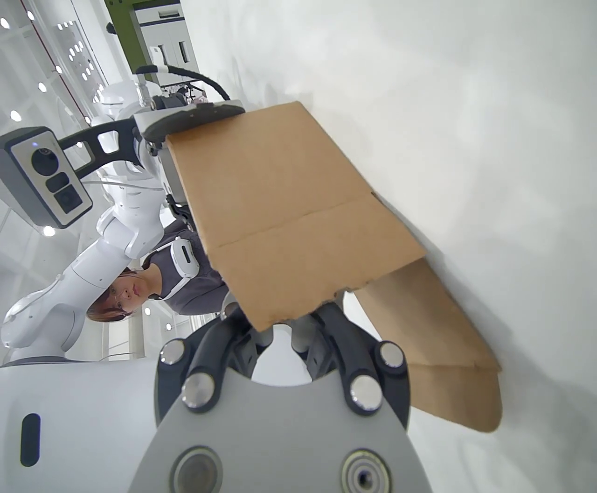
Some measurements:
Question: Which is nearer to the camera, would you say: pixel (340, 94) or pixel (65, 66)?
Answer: pixel (340, 94)

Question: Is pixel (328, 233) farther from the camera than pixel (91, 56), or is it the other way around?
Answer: pixel (91, 56)

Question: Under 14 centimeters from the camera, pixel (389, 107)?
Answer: yes

